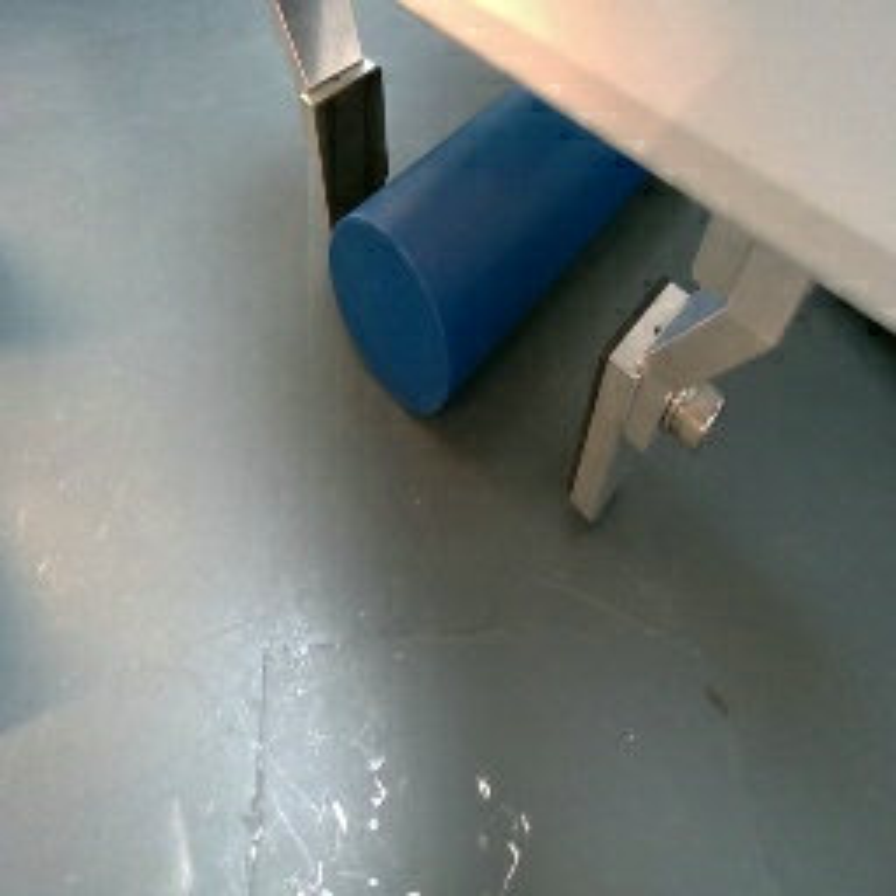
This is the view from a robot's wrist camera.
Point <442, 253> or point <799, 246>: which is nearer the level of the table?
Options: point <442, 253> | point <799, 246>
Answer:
point <442, 253>
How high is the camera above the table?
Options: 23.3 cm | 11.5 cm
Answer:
11.5 cm
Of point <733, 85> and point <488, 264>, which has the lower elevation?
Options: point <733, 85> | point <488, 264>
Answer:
point <488, 264>
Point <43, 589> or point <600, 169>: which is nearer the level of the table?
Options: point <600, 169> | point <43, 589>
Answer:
point <43, 589>
